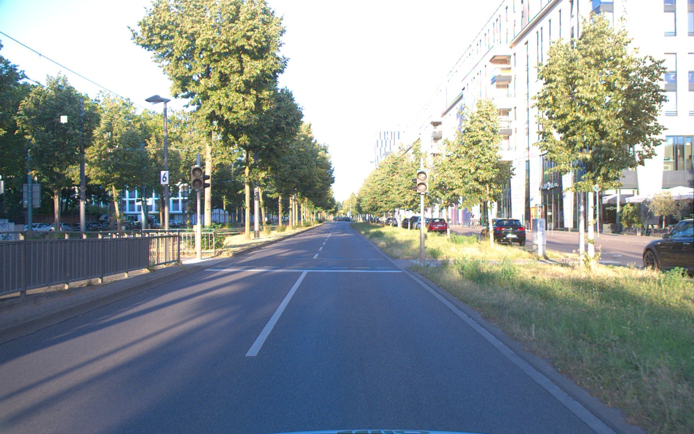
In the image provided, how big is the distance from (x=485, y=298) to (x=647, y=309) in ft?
8.73

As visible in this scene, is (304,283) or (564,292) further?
(304,283)

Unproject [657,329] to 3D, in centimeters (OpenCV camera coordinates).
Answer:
(361, 131, 690)

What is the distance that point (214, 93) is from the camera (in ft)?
73.9

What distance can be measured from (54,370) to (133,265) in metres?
7.87

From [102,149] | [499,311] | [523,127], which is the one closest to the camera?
[499,311]

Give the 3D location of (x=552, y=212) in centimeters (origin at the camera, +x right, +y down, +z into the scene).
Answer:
(1841, -12, 5382)

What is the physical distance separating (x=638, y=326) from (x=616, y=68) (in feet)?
31.6

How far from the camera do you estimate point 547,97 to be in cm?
1438

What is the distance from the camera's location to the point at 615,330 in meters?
6.79

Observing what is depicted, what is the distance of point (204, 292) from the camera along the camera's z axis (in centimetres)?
1194

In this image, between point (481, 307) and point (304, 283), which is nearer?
point (481, 307)

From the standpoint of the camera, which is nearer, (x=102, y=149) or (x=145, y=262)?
(x=145, y=262)

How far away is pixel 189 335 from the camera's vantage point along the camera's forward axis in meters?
7.64

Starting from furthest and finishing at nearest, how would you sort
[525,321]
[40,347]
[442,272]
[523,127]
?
[523,127] → [442,272] → [525,321] → [40,347]

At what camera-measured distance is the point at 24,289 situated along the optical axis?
8.74 meters

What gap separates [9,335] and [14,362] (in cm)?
119

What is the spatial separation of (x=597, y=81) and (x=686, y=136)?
118 feet

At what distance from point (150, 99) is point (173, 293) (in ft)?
22.4

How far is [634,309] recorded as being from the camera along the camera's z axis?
8449 mm

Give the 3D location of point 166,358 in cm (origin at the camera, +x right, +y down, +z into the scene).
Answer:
(-203, 151, 636)

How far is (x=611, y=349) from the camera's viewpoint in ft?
18.3

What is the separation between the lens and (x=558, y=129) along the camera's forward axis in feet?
49.1
